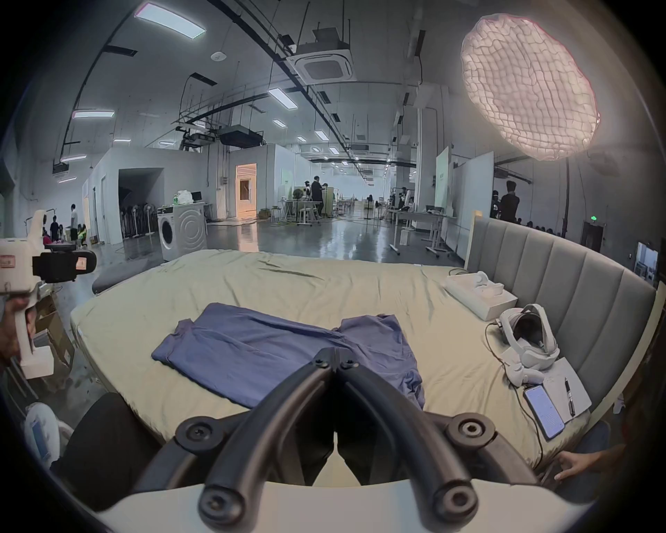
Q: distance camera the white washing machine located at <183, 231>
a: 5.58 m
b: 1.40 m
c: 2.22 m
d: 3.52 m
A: c
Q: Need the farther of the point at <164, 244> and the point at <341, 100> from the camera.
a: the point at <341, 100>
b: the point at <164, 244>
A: a
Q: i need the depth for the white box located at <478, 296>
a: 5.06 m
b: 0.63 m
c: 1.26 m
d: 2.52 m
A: b
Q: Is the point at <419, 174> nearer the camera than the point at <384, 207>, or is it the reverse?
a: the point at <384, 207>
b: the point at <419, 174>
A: b
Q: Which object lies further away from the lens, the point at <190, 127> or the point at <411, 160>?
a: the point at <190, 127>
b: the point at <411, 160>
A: b
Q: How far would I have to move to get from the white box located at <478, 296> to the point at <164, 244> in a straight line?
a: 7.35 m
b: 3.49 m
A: b
